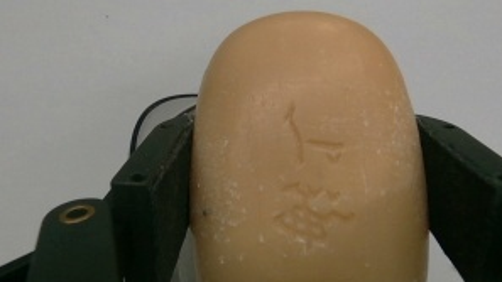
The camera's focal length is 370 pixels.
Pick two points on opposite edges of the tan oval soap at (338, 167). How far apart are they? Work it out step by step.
Actual size ≈ 5.0 cm
Edge pixels: (193, 167), (421, 167)
Apparent size = 421 - 193 = 228 px
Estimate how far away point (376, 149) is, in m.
0.076
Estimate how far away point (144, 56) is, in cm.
24.2
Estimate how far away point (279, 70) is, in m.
0.081
